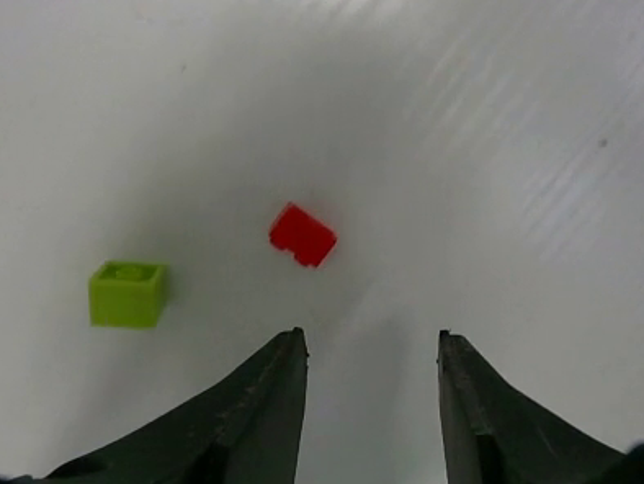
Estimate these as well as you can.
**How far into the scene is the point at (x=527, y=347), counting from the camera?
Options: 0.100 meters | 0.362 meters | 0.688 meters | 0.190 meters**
0.190 meters

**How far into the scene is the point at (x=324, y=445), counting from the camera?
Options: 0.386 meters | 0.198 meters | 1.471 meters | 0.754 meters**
0.198 meters

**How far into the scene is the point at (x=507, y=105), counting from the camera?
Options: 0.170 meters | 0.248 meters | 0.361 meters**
0.170 meters

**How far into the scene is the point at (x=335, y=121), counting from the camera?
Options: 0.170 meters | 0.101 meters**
0.170 meters

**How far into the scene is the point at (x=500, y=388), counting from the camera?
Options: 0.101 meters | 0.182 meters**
0.101 meters

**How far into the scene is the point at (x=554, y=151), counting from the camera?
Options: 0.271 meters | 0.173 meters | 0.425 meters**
0.173 meters

